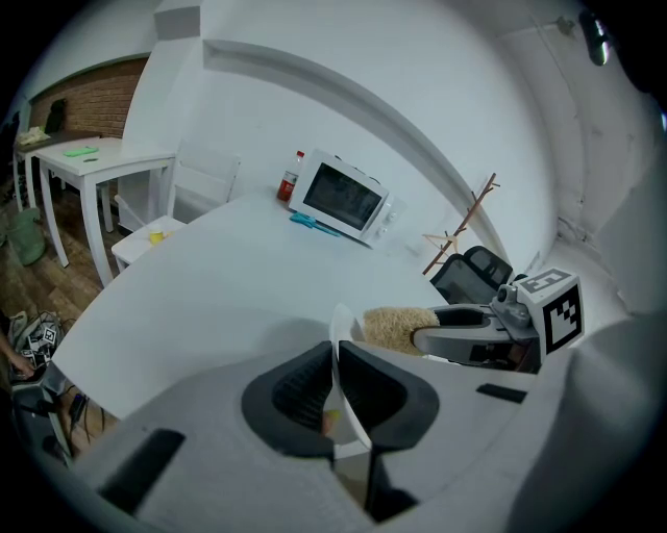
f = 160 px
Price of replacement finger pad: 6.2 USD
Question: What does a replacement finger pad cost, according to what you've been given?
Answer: A replacement finger pad costs 6.2 USD.

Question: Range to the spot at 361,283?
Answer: 38.6 centimetres.

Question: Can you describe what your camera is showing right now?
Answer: My gripper is held over a white table with a microwave and a red-labelled bottle on it, while another gripper holding something tan and fuzzy reaches in from the right.

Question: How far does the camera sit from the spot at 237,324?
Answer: 15.8 centimetres.

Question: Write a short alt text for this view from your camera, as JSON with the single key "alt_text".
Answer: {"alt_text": "Fisheye view of two grippers at a white table with a microwave and a bottle"}

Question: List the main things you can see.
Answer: Microwave, bottle, white tables, white chair, black chair, coat rack, green bin, grippers

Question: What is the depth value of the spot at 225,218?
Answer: 32.6 centimetres.

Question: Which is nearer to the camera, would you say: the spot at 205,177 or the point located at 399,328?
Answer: The point located at 399,328.

